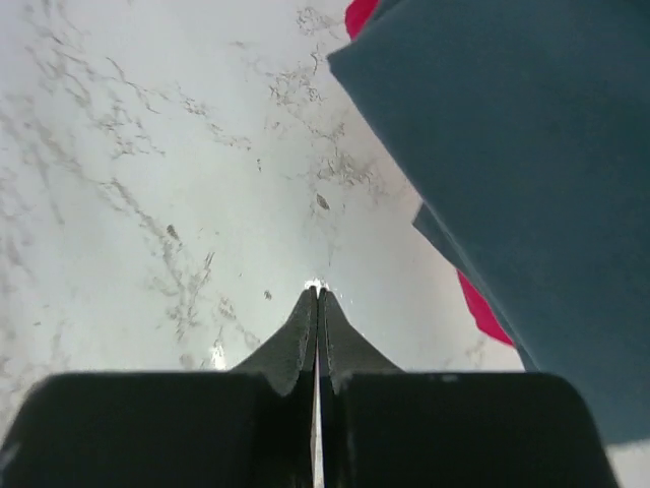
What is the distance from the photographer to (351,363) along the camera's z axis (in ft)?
0.270

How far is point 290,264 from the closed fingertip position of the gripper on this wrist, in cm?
14.0

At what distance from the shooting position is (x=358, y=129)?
262 mm

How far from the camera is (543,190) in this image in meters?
0.137

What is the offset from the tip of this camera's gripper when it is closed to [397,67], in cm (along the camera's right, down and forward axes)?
(3.0, -8.8, 0.0)

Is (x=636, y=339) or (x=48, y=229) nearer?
(x=636, y=339)

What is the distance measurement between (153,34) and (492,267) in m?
0.304

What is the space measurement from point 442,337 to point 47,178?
36.1 cm

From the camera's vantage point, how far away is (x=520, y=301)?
0.478 feet

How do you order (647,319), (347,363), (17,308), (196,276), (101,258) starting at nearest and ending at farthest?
(347,363), (647,319), (196,276), (101,258), (17,308)

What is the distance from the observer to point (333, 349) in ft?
0.296

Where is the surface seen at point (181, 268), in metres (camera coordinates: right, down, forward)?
(-0.114, 0.019, 0.318)

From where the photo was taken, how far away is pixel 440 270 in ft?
0.834

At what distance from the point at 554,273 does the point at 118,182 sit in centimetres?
32.2

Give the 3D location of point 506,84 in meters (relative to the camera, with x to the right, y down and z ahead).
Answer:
(0.064, -0.056, 0.138)

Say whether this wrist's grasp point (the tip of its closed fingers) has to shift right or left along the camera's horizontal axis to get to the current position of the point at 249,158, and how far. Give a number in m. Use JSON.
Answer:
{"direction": "left", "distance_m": 0.052}

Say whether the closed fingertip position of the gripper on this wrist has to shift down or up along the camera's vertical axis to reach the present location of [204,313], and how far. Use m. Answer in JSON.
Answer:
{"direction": "down", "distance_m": 0.034}

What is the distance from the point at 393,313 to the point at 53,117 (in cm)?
33.5

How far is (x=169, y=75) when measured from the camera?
30.4 cm

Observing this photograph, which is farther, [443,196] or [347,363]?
[443,196]

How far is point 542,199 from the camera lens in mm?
138

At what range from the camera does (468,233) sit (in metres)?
0.149

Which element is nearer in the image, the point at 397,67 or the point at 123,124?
the point at 397,67

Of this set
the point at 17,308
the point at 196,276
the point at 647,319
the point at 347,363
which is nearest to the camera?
the point at 347,363

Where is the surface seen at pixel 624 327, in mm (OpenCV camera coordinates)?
(102, 28, 134)

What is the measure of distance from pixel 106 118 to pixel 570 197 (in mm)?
339

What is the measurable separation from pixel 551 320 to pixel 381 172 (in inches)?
5.76
